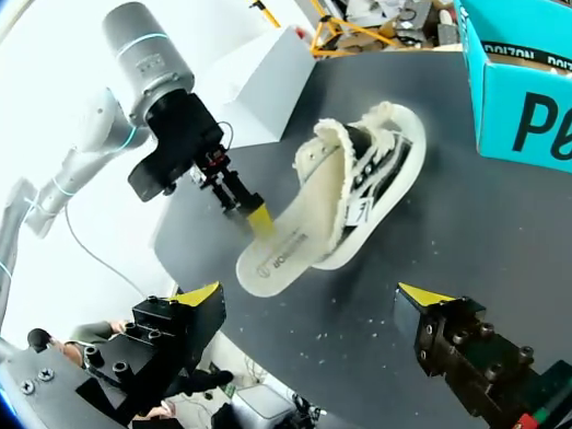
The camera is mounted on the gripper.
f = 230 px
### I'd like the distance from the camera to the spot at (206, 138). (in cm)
~21.6 cm.

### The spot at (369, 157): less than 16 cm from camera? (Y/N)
N.

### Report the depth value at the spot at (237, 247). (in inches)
~17.0 in.

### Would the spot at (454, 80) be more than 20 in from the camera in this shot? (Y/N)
N.

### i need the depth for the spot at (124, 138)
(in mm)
~247 mm.

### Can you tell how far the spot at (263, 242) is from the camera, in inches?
~10.6 in.

